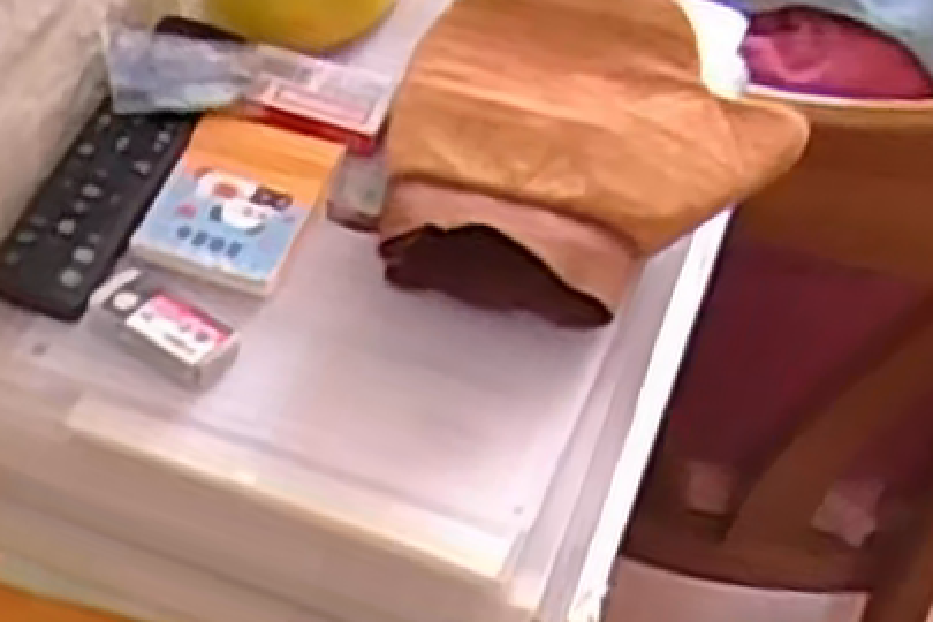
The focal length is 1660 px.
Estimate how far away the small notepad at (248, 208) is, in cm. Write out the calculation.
Endpoints: (278, 124), (190, 281)
True size ≈ 7.5 cm
Size in pixels = √((278 − 190)² + (281 − 124)²) = 180 px
Depth = focal length × true size / size in pixels = 1660 × 7.5 / 180 = 69.2 cm
